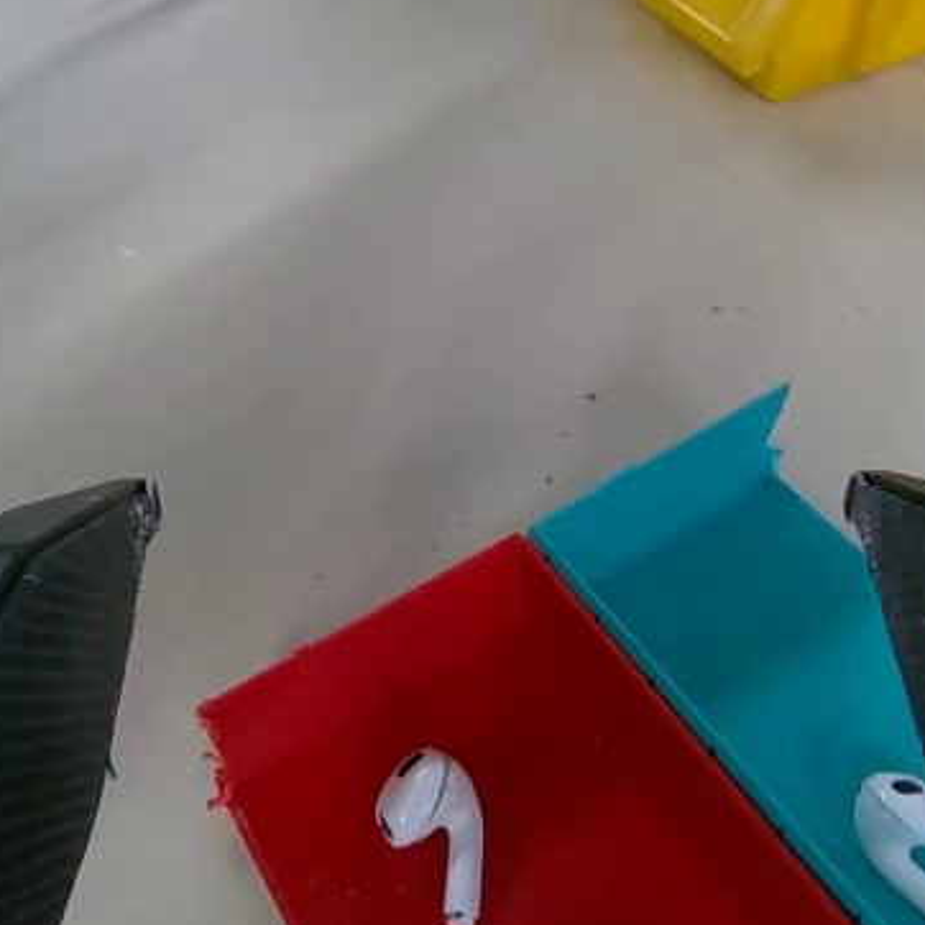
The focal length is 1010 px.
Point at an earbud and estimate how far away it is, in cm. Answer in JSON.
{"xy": [430, 795], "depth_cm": 19.0}
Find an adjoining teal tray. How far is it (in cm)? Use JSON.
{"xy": [696, 571], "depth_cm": 23.5}
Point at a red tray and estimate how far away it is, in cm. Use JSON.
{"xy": [629, 852], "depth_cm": 19.6}
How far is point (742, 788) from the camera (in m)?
0.18
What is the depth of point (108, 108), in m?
0.40
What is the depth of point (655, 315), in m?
0.31
